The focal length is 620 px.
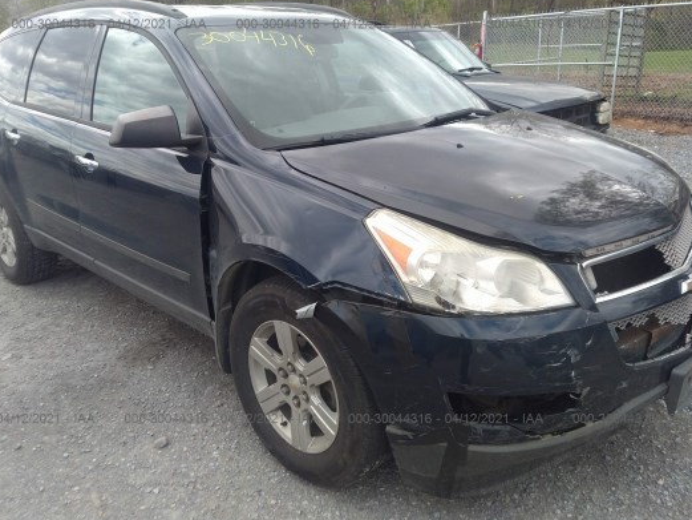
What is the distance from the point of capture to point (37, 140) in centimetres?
379

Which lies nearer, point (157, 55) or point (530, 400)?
point (530, 400)

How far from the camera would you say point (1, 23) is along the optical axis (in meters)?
45.3

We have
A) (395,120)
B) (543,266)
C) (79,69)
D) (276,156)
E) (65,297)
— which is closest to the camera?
(543,266)

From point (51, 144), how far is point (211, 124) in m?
1.56

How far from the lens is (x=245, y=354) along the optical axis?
8.47ft

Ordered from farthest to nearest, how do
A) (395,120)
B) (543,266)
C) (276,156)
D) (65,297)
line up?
(65,297)
(395,120)
(276,156)
(543,266)

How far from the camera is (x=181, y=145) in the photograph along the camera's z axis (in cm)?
264

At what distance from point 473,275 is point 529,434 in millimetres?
533

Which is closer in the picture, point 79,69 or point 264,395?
point 264,395

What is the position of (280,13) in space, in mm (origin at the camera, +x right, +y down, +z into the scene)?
(-369, -1391, 3481)

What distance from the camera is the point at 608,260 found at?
2.01 meters

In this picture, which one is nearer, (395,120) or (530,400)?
(530,400)

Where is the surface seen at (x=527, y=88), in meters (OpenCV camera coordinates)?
(1.94, -1.82, 6.57)

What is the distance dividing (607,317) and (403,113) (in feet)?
4.88

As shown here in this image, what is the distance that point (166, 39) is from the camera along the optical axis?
290 cm

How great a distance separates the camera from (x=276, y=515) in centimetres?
234

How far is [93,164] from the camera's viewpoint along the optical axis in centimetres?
326

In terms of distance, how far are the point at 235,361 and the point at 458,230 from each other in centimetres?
118

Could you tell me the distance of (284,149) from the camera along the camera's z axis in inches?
98.7

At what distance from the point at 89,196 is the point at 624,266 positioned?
2.71m

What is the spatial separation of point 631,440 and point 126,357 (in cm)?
266

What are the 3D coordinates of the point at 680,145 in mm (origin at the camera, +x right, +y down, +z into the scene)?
(4899, -1673, 9071)
